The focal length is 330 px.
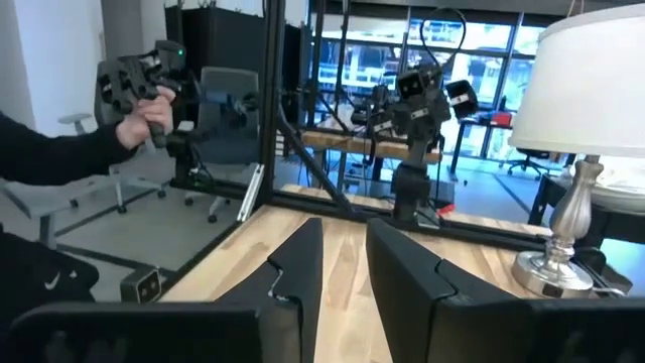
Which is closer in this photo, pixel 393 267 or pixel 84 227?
pixel 393 267

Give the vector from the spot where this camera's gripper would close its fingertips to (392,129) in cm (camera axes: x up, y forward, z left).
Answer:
(11.1, 49.4, -12.1)

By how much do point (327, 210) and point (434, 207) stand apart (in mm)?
274

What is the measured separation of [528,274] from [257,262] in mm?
508

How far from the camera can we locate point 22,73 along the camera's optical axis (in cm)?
248.2

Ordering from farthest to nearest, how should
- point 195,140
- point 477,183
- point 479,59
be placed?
point 479,59 > point 477,183 > point 195,140

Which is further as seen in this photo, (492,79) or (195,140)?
(492,79)

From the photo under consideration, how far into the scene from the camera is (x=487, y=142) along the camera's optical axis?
14.800 feet

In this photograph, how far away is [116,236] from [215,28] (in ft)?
6.957

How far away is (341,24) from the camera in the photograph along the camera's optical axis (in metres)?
4.424

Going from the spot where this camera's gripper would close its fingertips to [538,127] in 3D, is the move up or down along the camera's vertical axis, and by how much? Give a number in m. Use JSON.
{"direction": "up", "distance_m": 0.102}

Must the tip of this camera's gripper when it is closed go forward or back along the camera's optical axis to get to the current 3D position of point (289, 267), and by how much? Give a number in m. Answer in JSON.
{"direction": "back", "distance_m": 0.039}

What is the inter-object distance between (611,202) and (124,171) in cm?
354.8

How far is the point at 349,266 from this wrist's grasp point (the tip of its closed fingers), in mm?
538

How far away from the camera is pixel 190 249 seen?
2.166 meters

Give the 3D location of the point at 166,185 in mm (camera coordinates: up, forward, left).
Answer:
(-49, 3141, 1479)

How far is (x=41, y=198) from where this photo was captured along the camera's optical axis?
865mm

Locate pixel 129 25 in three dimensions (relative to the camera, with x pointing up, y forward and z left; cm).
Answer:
(157.3, 331.8, 195.4)

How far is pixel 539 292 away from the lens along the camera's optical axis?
592mm

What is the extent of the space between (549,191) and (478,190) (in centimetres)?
254.8

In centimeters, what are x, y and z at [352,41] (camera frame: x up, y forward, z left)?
(188.6, 447.8, -42.8)

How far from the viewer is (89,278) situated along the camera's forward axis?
0.878m

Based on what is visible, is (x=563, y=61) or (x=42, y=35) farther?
(x=42, y=35)

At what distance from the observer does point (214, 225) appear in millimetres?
2522

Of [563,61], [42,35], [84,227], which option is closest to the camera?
[563,61]

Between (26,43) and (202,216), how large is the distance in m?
1.845

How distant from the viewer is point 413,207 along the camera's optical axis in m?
0.788
